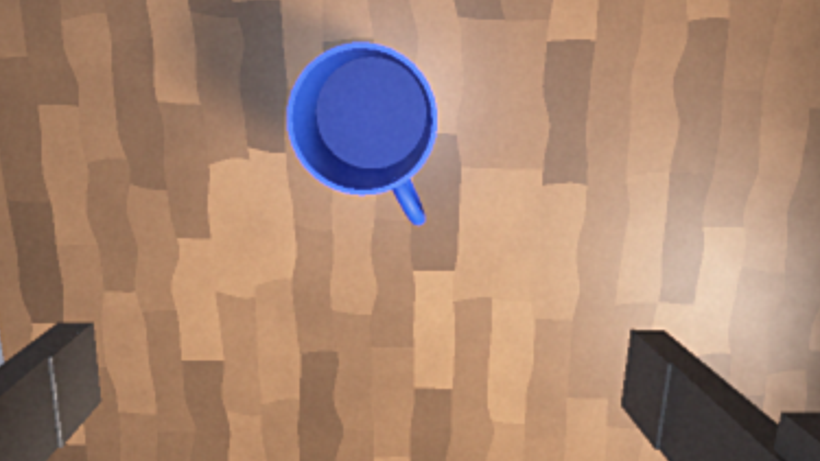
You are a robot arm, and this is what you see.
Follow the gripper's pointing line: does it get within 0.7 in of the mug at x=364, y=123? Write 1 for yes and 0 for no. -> 0
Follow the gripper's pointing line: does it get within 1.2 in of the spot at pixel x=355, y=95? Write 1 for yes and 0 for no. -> 0
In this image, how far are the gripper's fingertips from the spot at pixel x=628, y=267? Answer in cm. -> Looks like 38.2 cm.
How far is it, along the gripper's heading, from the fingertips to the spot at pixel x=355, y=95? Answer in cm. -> About 32.0 cm, forward only.
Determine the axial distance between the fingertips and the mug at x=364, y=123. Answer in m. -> Approximately 0.319 m.
